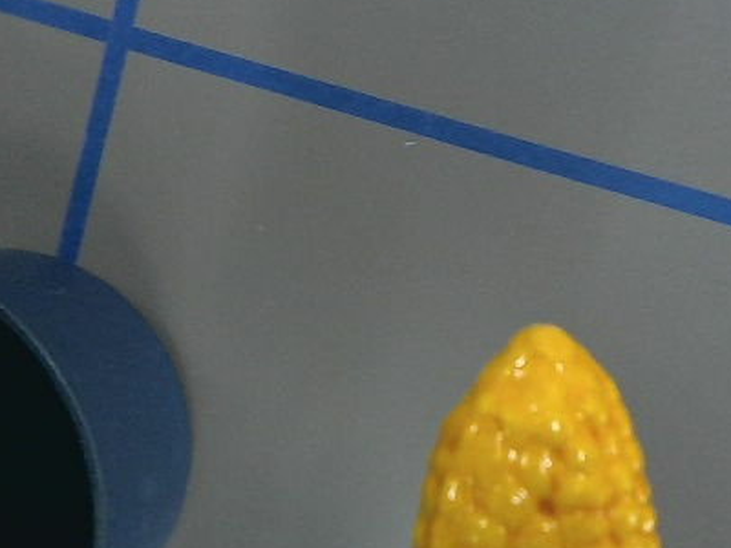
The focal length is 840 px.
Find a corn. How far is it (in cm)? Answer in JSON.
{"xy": [536, 543], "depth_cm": 14.6}
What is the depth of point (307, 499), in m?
0.364
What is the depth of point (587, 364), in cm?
16.9
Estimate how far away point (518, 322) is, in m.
0.345
